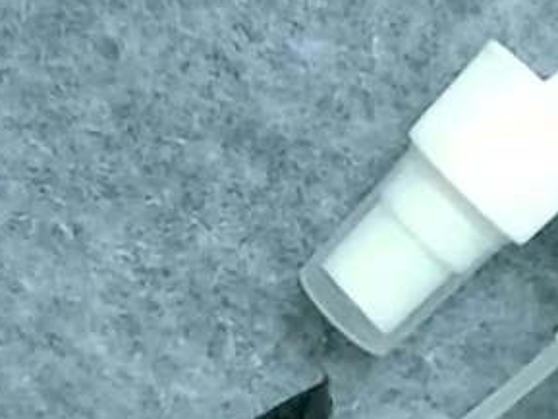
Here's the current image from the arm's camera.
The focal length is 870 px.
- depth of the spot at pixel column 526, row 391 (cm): 13.0
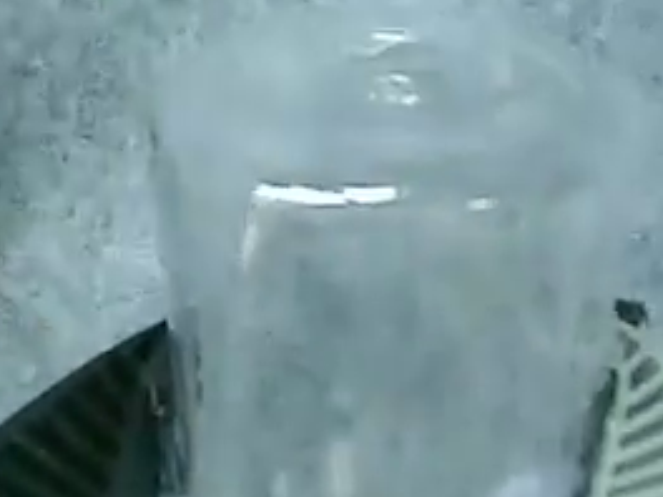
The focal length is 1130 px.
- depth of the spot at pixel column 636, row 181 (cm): 15.5
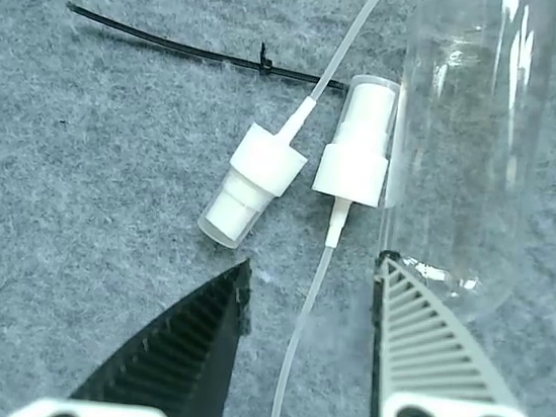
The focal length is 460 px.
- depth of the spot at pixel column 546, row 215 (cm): 16.5
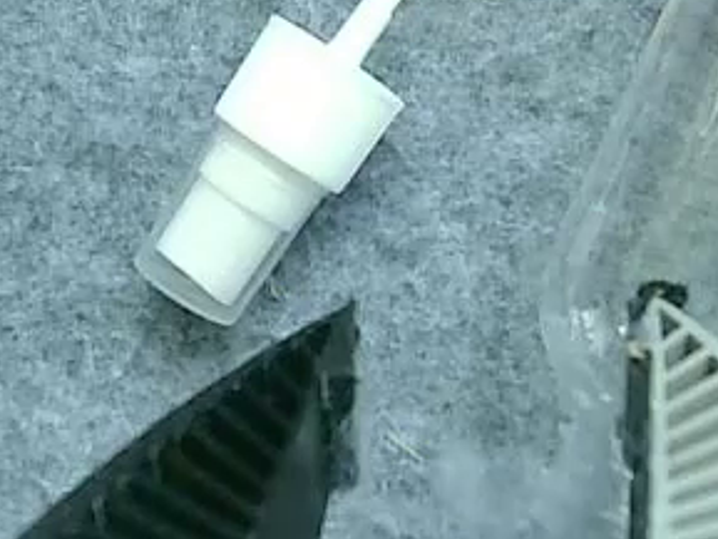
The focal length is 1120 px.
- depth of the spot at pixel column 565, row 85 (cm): 16.8
